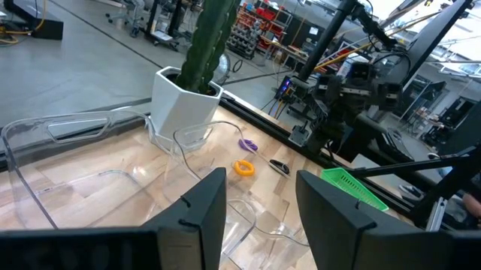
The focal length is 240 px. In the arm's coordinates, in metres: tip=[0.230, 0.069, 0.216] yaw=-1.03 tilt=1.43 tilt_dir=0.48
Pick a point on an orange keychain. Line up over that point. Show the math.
Orange keychain: pixel (246, 172)
Going straight down, the gripper lands: below the image
Gap right in the image ≈ 0.080 m
Gap up in the image ≈ 0.284 m
Image right, in the arm's axes = (cos(yaw), sin(yaw)) = (cos(-1.03), sin(-1.03)) = (0.515, -0.857)
Image up, in the arm's axes = (-sin(yaw), cos(yaw)) = (0.857, 0.515)
Move = gap right * image right + gap up * image up = 0.080 * (0.515, -0.857) + 0.284 * (0.857, 0.515) = (0.285, 0.078) m
New position = tip + move = (0.230, 0.069) + (0.285, 0.078) = (0.515, 0.147) m
Length of the move = sqrt(0.285^2 + 0.078^2) = 0.295 m
Already lined up (within 0.02 m)? 0.295 >= 0.02, so no
